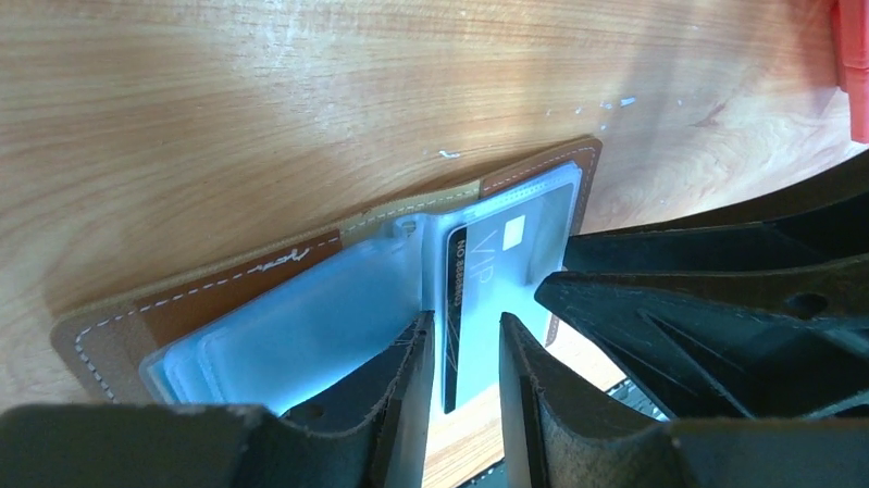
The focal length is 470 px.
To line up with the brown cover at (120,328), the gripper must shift left.
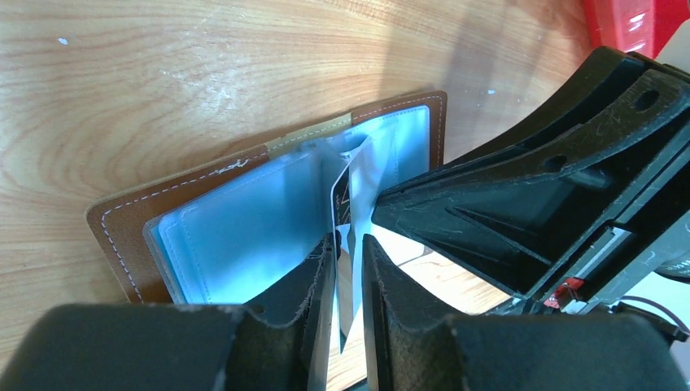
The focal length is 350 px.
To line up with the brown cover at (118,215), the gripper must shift left.
